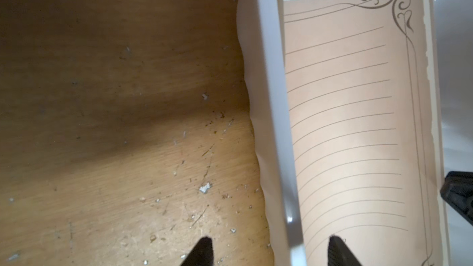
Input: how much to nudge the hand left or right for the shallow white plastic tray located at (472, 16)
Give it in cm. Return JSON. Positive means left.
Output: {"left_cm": -18.0}
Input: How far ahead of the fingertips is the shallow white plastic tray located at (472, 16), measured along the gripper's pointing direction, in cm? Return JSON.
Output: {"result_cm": 14.9}
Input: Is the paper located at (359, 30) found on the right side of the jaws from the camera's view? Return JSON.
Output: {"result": true}
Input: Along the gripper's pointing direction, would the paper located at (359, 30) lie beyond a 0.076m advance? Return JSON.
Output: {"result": true}
